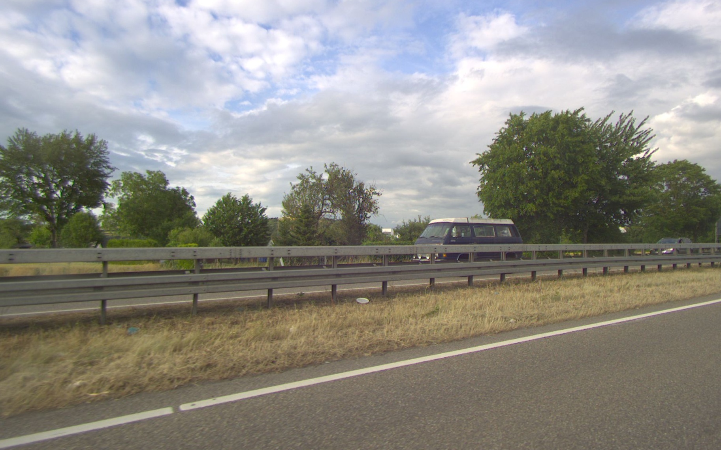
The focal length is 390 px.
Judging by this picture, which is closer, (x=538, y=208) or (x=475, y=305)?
(x=475, y=305)

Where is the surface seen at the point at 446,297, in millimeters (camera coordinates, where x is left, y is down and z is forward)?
(-1811, 1463, 8098)

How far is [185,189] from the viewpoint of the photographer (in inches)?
2508

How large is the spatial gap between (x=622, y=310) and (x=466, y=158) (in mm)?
27395

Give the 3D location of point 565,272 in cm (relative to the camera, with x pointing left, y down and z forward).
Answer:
(-698, 156, 1306)

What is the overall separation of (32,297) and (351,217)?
35.9m

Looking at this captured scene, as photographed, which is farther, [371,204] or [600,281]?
[371,204]

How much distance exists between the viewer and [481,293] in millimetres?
8366

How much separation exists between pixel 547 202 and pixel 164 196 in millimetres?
53101

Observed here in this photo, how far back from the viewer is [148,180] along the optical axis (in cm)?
6090

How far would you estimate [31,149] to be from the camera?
47.2m

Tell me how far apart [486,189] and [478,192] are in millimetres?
762

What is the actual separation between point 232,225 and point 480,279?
3581 cm

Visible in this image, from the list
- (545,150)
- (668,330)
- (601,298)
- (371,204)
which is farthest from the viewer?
(371,204)

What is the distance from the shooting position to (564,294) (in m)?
8.59

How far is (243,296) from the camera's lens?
8.11 meters

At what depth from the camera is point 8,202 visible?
1718 inches

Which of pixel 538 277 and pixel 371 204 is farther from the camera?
pixel 371 204

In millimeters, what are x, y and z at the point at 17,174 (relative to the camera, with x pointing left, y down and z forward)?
(38222, -5388, 44334)

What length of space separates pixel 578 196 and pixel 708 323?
2520 centimetres

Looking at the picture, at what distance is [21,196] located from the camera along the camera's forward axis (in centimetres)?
4550

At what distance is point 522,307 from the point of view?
22.5 feet

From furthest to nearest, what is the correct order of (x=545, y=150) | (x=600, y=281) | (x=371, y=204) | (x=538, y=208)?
(x=371, y=204) → (x=538, y=208) → (x=545, y=150) → (x=600, y=281)
